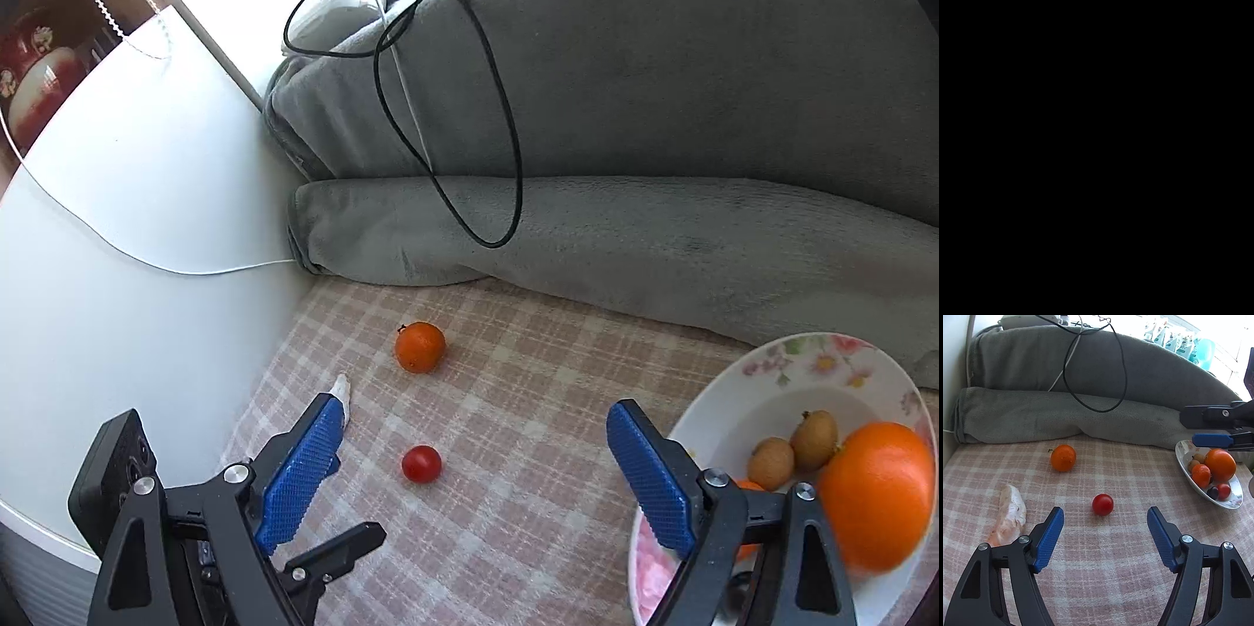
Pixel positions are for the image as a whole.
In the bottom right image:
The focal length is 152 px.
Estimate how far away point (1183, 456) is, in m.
0.268
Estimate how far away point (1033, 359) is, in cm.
19.0
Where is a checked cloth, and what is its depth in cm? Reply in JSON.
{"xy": [1108, 564], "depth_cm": 13.0}
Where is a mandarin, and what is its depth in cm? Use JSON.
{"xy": [1063, 457], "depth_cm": 18.7}
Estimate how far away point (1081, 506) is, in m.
0.173
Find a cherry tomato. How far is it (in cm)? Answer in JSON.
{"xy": [1103, 504], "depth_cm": 16.0}
